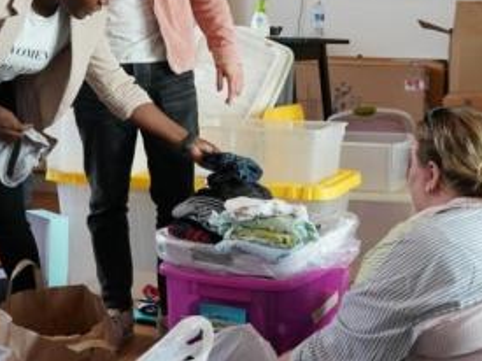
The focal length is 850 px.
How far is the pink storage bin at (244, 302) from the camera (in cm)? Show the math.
Opposite edges: (162, 279), (349, 284)
Actual span ≈ 36.8 cm
Apparent span = √((349 − 162)² + (284 − 279)²) = 187 px
Distance = focal length × actual span / apparent span = 850 × 36.8 / 187 = 167.3 cm
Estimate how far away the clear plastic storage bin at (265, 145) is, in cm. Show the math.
Opposite edges: (203, 135), (343, 141)
Actual span ≈ 38.3 cm
Apparent span = √((343 − 203)² + (141 − 135)²) = 140 px
Distance = focal length × actual span / apparent span = 850 × 38.3 / 140 = 232.5 cm
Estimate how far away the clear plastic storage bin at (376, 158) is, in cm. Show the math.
Opposite edges: (340, 161), (409, 161)
Actual span ≈ 22.3 cm
Apparent span = 409 − 340 = 69 px
Distance = focal length × actual span / apparent span = 850 × 22.3 / 69 = 274.7 cm
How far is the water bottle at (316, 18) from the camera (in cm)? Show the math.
Opposite edges: (318, 0), (317, 36)
Actual span ≈ 23.0 cm
Apparent span = √((318 − 317)² + (36 − 0)²) = 36 px
Distance = focal length × actual span / apparent span = 850 × 23.0 / 36 = 543.1 cm
